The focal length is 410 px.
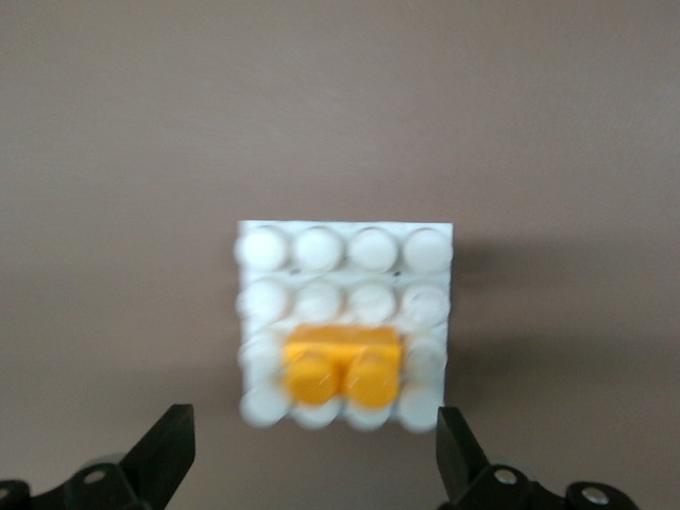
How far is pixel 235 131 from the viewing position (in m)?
0.249

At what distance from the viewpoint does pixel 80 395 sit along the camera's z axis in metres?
0.282

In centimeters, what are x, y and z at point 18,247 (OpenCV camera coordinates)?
(-21.2, -0.8, 26.7)

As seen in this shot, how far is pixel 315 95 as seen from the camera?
9.56 inches

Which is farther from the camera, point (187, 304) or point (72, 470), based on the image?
point (72, 470)

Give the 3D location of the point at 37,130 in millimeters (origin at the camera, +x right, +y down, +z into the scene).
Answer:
(-190, -81, 254)

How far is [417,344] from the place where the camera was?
0.790 ft

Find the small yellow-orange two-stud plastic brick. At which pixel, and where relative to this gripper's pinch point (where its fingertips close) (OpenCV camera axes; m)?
(342, 364), offset (0.010, -0.006, 0.056)

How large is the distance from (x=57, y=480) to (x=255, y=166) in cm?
26.7

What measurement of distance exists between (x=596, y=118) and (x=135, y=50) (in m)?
0.275

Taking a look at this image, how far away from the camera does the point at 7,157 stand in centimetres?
25.8

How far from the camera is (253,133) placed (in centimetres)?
24.8

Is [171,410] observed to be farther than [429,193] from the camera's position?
No

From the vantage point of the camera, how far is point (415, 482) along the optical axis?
28.0 cm

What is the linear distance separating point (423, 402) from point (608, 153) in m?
0.183

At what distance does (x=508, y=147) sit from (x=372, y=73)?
0.298ft

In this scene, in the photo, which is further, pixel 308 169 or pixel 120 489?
pixel 308 169

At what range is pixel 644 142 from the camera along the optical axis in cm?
23.8
